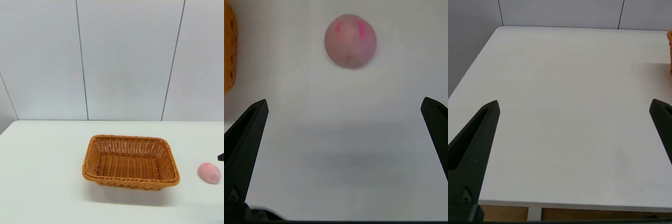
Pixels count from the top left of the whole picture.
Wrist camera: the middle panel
How wide is the peach at (350, 40), so I know how far to open the claw?
Answer:
71 mm.
